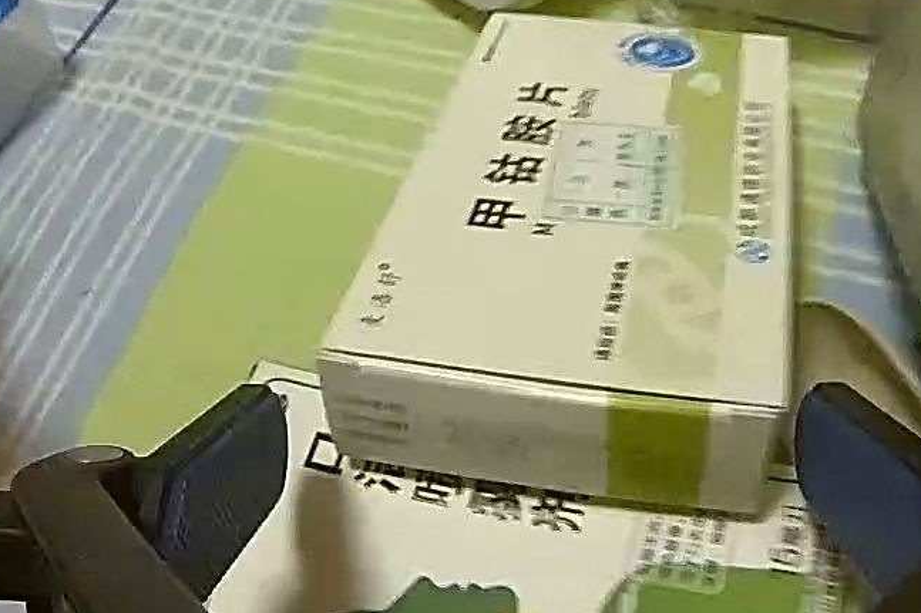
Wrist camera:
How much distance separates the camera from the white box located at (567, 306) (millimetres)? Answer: 167 mm
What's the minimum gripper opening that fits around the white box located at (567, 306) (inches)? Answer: 2.8 in
